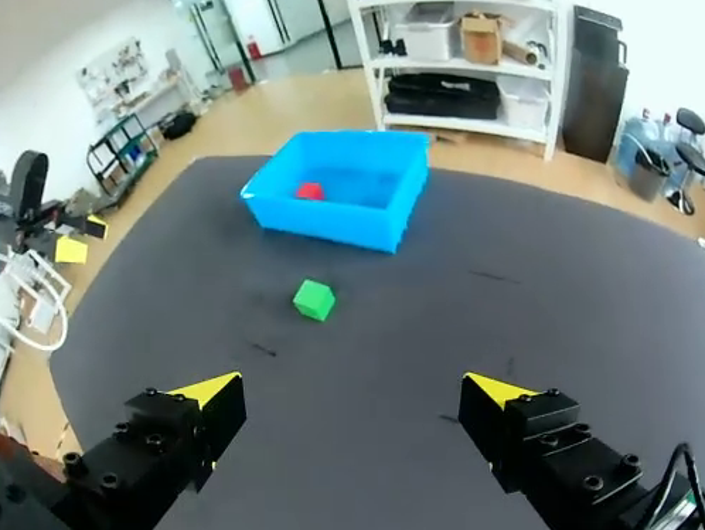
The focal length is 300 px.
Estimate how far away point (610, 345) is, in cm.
23.5
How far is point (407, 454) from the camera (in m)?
0.232
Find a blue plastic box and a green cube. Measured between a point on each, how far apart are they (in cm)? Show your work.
Blue plastic box: pixel (370, 175), depth: about 46.1 cm
Green cube: pixel (313, 299), depth: about 31.5 cm
Difference in the image plane: about 19.7 cm
Depth difference = 46.1 - 31.5 = 14.6 cm
Distance = sqrt(difference in the image plane^2 + depth difference^2) = sqrt(19.7^2 + 14.6^2) = 24.5 cm
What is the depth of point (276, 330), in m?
0.334
